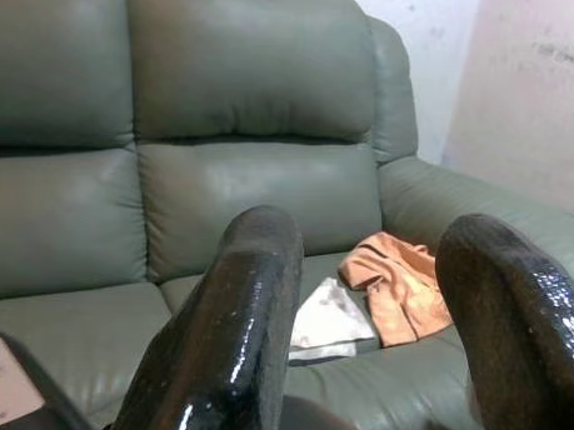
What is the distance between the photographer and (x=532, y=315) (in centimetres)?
6.4

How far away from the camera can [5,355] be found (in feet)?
1.025

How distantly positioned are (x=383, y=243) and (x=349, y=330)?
26.0 centimetres

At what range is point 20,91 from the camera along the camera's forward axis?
86.9 centimetres

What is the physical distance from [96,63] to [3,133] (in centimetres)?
19.3

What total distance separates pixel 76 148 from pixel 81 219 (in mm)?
133

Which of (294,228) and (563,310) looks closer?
(563,310)

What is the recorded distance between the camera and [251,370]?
0.198 feet

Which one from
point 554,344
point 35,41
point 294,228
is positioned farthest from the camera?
point 35,41

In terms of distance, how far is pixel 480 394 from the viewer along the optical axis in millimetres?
82

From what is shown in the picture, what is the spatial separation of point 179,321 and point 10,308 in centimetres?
90.9

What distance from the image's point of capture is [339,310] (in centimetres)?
88.8

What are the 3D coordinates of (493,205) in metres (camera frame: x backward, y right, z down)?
(-1.017, 0.430, -0.019)

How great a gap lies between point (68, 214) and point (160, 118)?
0.235m

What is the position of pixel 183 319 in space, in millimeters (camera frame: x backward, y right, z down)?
(-68, -13, 13)

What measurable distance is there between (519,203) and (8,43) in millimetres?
994

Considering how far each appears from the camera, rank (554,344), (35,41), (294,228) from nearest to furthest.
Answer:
(554,344)
(294,228)
(35,41)

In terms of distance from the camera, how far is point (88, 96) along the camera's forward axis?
0.902 m

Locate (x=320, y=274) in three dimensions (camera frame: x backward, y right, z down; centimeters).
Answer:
(-99.7, 6.7, 11.6)

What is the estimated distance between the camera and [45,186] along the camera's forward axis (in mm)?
900

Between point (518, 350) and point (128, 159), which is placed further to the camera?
point (128, 159)

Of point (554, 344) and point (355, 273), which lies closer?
point (554, 344)

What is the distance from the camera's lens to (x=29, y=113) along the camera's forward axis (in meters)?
0.881
